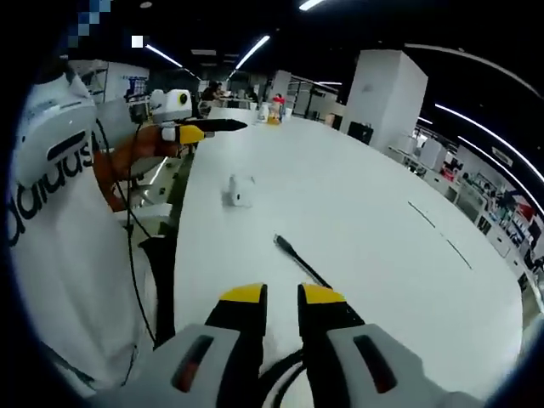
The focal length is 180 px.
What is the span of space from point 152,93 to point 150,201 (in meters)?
1.357

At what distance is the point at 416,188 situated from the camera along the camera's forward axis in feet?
2.100

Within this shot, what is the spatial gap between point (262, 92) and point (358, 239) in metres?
7.620

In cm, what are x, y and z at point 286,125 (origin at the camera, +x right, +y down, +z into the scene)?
(3.4, -53.3, 108.6)

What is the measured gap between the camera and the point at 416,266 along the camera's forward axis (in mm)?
226

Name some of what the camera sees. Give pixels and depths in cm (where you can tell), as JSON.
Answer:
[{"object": "adapter", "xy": [238, 191], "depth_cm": 24.8}, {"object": "white shirt", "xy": [59, 229]}]

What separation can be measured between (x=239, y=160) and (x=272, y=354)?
1.316ft

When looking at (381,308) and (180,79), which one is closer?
(381,308)

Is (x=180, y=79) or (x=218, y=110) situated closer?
(x=218, y=110)

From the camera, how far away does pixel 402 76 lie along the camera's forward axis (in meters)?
1.908

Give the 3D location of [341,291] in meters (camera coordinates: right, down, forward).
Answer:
(0.066, 0.094, 0.175)

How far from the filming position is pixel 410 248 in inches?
10.38

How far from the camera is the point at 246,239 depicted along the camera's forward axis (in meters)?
0.214

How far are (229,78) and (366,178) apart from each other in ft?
24.221

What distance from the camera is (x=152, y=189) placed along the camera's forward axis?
1424mm

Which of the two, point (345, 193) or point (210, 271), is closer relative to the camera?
point (210, 271)

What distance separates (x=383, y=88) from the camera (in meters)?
2.205

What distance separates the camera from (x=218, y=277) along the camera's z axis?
0.161 meters
